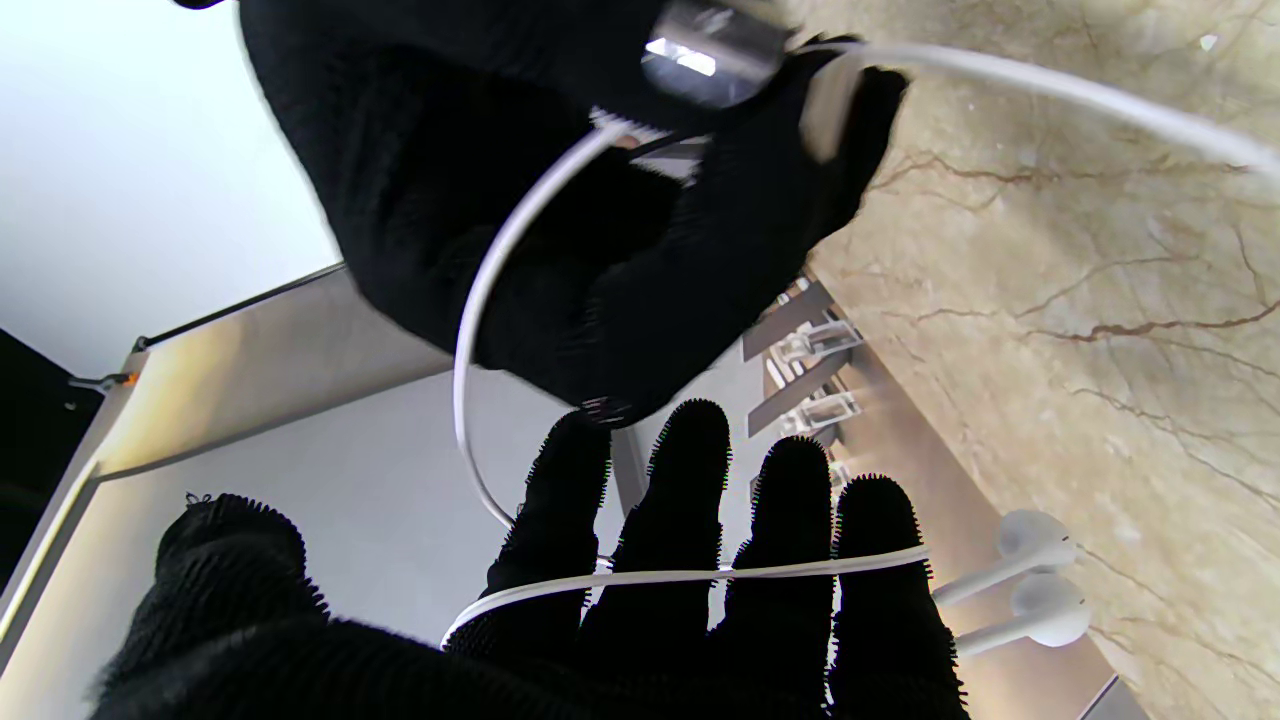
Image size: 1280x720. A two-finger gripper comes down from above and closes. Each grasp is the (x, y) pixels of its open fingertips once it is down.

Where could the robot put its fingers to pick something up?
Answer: [[1001, 15], [1013, 90]]

